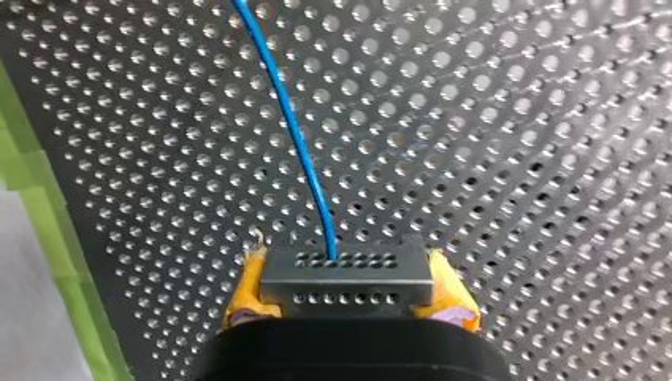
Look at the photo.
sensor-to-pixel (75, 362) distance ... 45 centimeters.
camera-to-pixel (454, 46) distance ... 29 centimeters.
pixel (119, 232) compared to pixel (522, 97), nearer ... Pixel (522, 97).
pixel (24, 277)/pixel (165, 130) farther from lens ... Pixel (24, 277).
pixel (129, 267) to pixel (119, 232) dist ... 3 centimeters.
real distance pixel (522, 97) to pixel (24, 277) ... 44 centimeters.
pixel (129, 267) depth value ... 39 centimeters.
